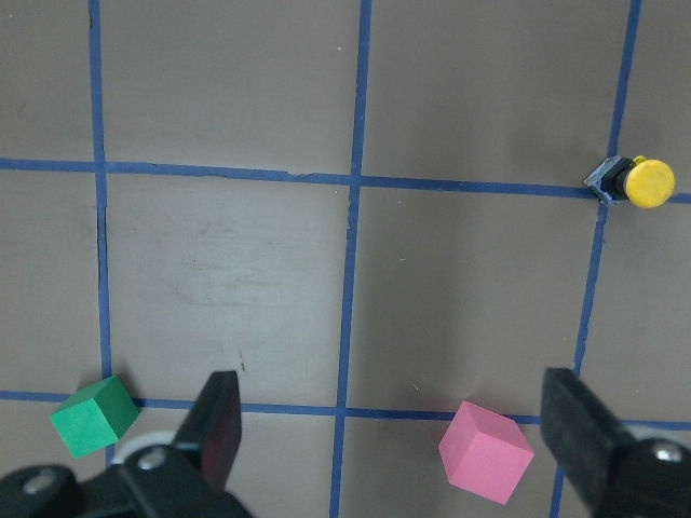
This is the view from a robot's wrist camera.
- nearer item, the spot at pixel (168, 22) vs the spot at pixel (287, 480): spot at pixel (168, 22)
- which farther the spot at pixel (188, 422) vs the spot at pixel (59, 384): spot at pixel (59, 384)
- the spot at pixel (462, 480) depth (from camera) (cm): 47
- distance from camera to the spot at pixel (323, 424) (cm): 53
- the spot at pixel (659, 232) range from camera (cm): 49
